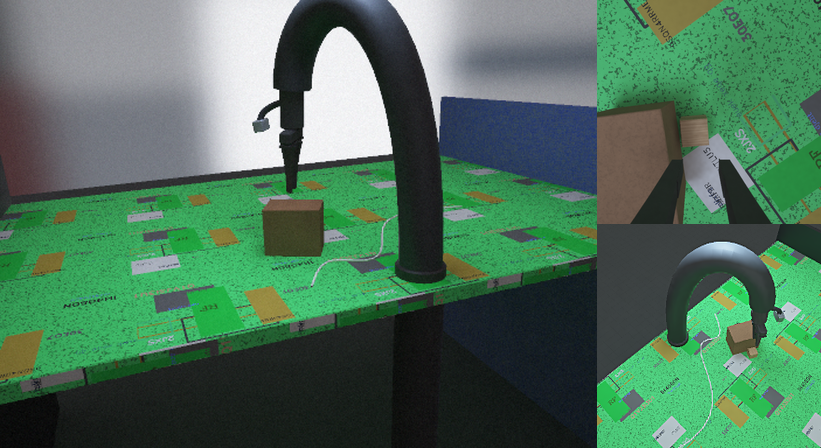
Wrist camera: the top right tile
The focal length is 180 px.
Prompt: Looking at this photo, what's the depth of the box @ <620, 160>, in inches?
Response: approx. 5.5 inches

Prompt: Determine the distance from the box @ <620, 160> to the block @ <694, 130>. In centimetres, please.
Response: approx. 8.8 centimetres

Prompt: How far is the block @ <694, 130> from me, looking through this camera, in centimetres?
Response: approx. 20.8 centimetres

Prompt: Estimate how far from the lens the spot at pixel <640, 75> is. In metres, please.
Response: approx. 0.226 metres

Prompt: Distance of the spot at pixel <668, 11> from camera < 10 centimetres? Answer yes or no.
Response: no

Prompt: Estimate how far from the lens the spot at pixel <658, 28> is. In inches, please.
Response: approx. 8.7 inches

